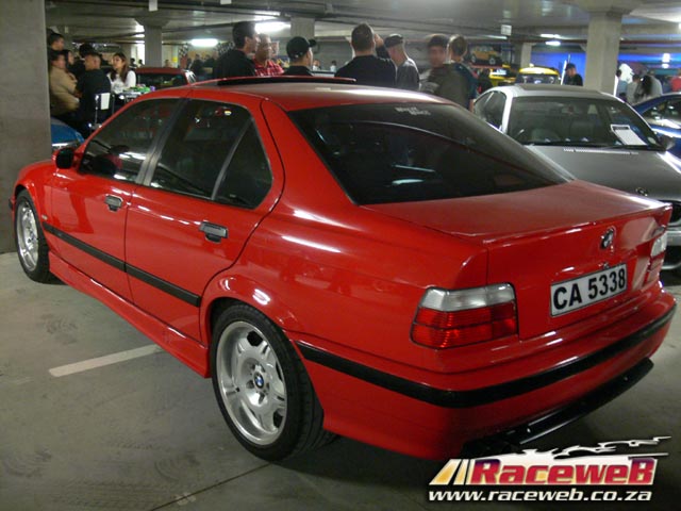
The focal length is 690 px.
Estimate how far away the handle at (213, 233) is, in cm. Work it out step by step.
Edge pixels: (199, 228), (227, 236)
True size ≈ 11.3 cm
Size in the image = √((227 − 199)² + (236 − 228)²) = 29 px
Distance from the camera = focal length × true size / size in the image = 690 × 11.3 / 29 = 268.9 cm
